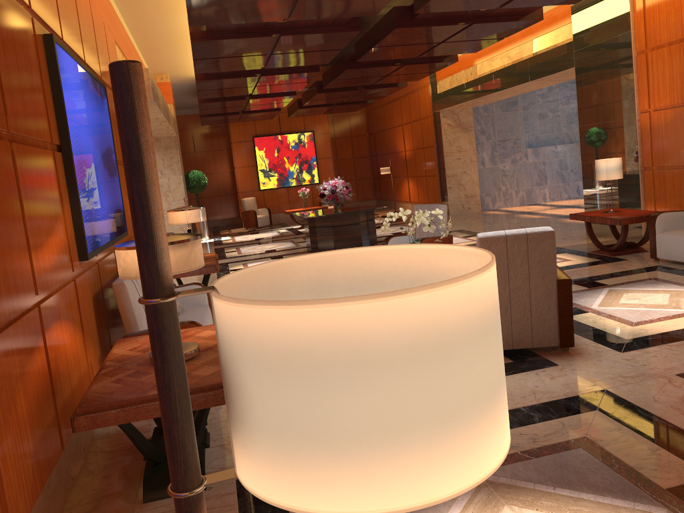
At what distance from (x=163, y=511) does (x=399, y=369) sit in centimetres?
281

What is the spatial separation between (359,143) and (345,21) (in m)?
14.5

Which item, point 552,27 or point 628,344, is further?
point 552,27

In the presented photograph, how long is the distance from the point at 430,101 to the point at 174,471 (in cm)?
1588

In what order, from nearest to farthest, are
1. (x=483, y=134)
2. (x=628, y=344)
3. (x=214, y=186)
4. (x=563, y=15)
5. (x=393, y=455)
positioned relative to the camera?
(x=393, y=455) < (x=628, y=344) < (x=563, y=15) < (x=483, y=134) < (x=214, y=186)

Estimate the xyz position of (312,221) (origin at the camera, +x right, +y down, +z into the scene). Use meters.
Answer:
(-0.55, -0.22, 11.27)

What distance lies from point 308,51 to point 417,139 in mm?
8878

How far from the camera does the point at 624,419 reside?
3270 mm

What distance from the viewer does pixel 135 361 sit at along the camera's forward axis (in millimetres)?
3311

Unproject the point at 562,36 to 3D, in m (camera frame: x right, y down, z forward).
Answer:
(3.69, -3.28, 9.89)

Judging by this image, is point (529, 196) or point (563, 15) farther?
point (529, 196)

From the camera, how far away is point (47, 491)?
9.22ft

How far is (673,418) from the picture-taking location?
321 cm

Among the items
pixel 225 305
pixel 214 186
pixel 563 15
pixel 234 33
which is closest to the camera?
pixel 225 305

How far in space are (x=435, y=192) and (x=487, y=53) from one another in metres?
4.67

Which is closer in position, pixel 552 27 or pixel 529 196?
pixel 552 27

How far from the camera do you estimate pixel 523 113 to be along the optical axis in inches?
640

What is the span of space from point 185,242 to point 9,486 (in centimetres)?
130

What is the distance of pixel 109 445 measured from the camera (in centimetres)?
368

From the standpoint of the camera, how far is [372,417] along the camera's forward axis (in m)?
0.50

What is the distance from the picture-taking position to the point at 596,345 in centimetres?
449

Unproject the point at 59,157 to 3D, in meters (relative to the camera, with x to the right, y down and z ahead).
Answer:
(-1.77, -0.47, 3.70)

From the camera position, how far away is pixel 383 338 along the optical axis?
0.49m
